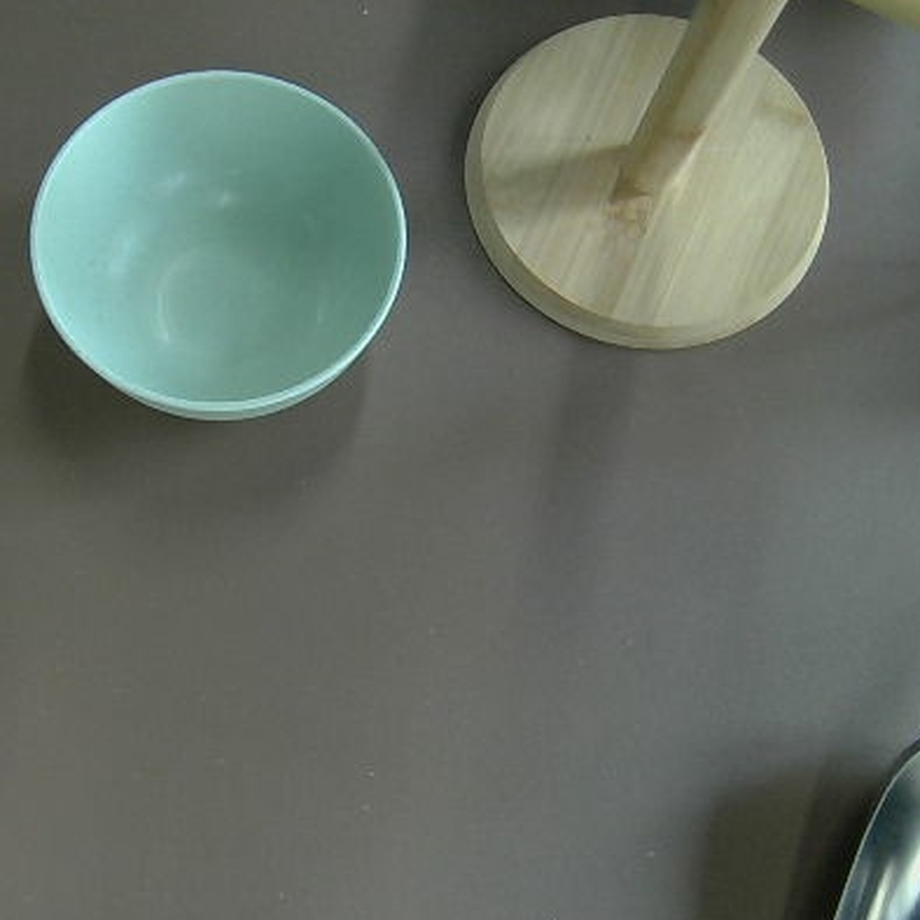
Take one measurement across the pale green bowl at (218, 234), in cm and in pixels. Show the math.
Real size ≈ 13.2 cm
Opposite edges: (92, 367), (344, 115)
Size in the image = √((344 - 92)² + (367 - 115)²) = 356 px
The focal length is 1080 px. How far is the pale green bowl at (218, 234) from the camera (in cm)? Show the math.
Depth = focal length × real size / size in the image = 1080 × 13.2 / 356 = 40.0 cm
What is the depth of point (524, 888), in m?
0.39
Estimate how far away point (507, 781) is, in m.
0.40
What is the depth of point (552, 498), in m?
0.42
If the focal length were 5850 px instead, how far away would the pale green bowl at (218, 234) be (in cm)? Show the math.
Depth = focal length × real size / size in the image = 5850 × 13.2 / 356 = 216.9 cm
